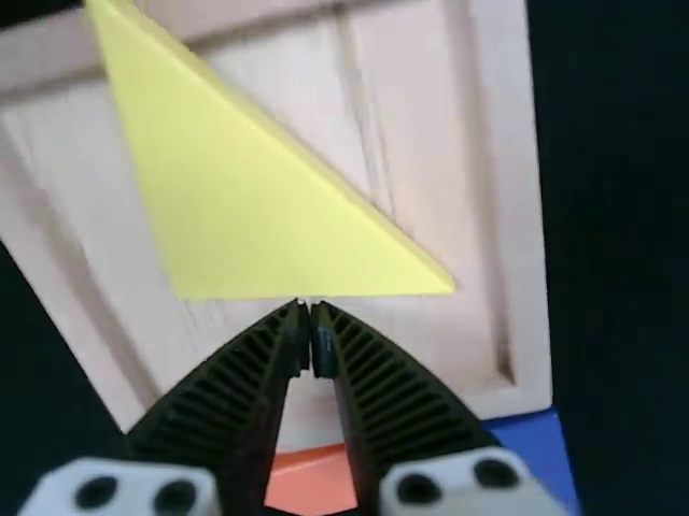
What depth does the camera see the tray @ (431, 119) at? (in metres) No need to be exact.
0.11 m.

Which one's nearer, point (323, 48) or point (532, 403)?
Point (323, 48).

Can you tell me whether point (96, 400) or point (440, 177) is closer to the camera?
Point (440, 177).

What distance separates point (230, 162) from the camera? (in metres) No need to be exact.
0.11 m.

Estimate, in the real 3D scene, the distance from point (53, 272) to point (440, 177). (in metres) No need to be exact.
0.10 m.

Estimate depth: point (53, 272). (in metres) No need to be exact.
0.12 m.

